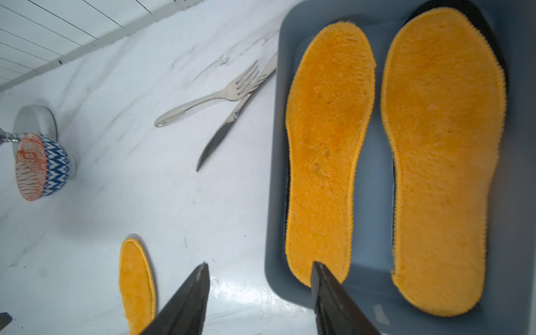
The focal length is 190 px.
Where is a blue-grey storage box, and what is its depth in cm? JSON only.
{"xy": [369, 290], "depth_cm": 18.4}
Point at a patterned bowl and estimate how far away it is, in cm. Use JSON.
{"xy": [43, 162], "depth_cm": 32.2}
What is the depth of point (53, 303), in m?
0.413
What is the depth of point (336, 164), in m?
0.176
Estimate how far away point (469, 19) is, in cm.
15.1
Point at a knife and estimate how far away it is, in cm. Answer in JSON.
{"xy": [220, 134], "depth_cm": 25.8}
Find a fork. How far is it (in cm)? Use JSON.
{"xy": [237, 88], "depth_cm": 25.0}
